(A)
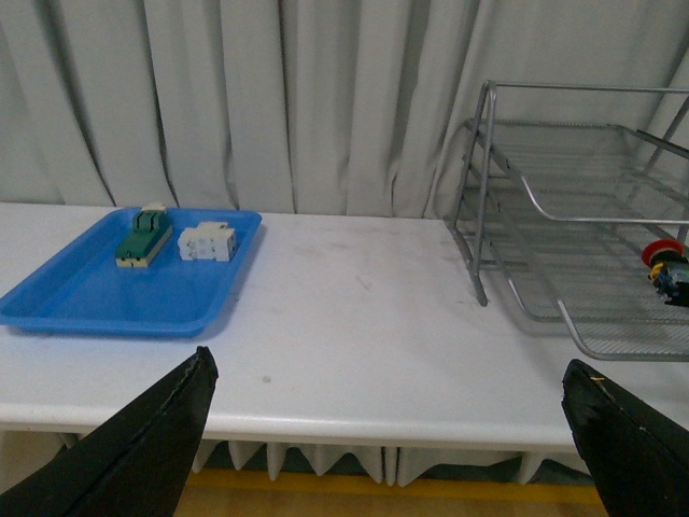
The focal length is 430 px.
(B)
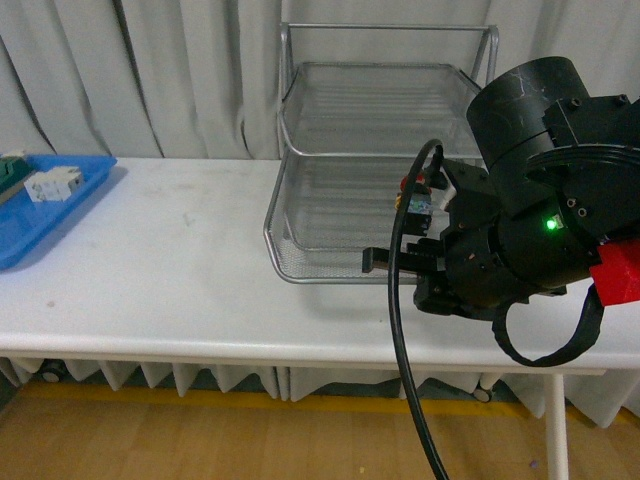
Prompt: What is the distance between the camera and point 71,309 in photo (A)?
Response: That's 54.8 cm.

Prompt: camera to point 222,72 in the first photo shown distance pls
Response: Looks like 66.0 cm.

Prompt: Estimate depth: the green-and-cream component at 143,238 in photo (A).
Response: Close to 66.4 cm.

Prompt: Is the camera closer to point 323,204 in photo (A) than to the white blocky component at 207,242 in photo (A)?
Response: No.

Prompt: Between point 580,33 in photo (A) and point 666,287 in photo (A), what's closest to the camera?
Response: Going with point 666,287 in photo (A).

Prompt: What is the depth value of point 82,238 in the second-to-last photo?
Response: Its depth is about 65.1 cm.

